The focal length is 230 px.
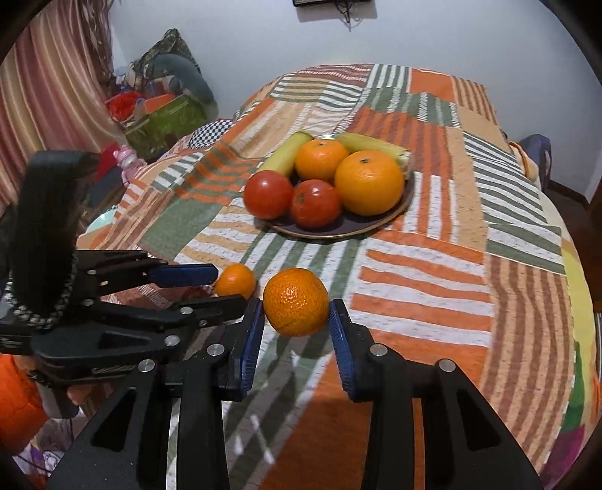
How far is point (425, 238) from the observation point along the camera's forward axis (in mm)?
183

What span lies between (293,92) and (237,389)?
0.542 m

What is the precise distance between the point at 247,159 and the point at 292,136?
0.361ft

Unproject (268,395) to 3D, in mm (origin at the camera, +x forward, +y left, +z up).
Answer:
(125, 16, -92)

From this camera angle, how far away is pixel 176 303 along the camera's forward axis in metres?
0.123

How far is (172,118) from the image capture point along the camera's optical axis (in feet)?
3.806

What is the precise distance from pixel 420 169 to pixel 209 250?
0.877 ft

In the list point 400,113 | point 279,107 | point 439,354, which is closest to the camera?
point 439,354

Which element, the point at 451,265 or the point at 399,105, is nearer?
the point at 451,265

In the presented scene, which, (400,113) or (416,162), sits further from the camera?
(400,113)

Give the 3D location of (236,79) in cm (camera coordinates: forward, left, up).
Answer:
(117.5, 37.1, 109.9)

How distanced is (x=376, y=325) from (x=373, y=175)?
122 mm

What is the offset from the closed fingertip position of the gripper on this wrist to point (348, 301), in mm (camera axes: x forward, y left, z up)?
(37, -39, -2)

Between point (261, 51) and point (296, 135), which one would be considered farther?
point (261, 51)

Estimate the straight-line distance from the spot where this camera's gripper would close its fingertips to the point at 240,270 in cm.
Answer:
6.9

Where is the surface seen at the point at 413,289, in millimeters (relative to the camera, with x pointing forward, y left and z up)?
(158, -91, -30)

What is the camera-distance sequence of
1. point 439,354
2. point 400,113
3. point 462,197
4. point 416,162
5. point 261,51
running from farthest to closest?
point 261,51, point 400,113, point 416,162, point 462,197, point 439,354

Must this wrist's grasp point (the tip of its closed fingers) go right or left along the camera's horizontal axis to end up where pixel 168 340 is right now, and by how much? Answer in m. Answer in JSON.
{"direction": "left", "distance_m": 0.060}

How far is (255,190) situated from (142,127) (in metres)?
1.480

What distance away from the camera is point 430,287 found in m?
0.156

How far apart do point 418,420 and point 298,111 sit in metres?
0.498

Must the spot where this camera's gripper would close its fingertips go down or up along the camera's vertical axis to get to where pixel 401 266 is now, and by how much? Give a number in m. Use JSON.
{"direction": "up", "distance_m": 0.023}

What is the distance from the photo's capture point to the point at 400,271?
17.1 centimetres

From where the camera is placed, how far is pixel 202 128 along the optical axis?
829 millimetres

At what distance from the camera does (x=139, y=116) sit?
1.037 meters

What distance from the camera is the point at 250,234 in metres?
0.240

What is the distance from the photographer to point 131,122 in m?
1.089
